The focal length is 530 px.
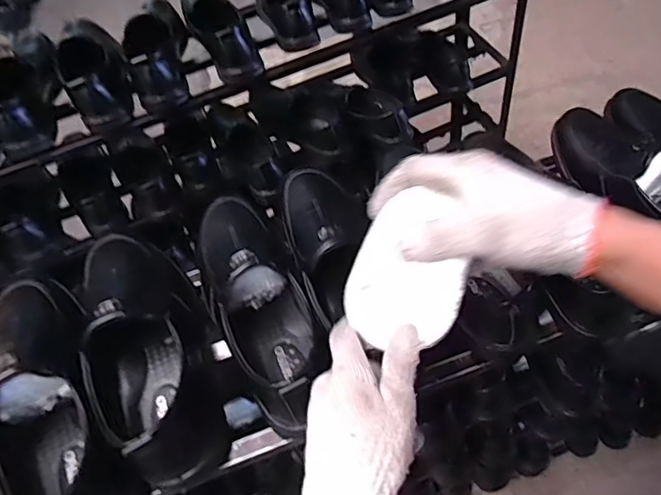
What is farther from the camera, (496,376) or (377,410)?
(496,376)

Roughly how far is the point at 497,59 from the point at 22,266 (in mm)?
1140

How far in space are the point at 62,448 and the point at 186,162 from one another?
25.45 inches

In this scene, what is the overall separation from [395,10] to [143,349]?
77.1 cm

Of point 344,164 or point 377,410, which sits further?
point 344,164

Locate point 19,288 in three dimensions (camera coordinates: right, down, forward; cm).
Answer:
(-32.0, 4.1, 61.0)

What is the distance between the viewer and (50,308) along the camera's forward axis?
0.597 meters

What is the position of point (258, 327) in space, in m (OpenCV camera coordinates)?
(-0.072, 0.082, 0.575)

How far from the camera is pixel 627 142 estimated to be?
1.861 ft

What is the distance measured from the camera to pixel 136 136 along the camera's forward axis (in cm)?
117.5

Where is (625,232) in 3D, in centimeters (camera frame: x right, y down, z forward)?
(19.6, -0.9, 32.6)

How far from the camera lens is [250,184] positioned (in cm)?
112.1

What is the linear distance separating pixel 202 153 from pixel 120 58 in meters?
0.231

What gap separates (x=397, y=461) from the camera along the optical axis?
37.4 centimetres

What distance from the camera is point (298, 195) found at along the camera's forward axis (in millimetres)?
638

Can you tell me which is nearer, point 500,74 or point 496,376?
point 496,376

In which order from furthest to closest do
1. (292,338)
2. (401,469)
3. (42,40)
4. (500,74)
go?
(500,74), (42,40), (292,338), (401,469)

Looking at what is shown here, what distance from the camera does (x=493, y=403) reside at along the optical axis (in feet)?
2.349

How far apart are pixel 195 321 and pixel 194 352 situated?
0.042 metres

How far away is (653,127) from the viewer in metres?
0.603

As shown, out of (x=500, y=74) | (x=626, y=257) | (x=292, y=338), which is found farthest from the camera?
(x=500, y=74)

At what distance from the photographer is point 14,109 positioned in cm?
89.4

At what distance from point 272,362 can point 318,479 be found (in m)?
0.177
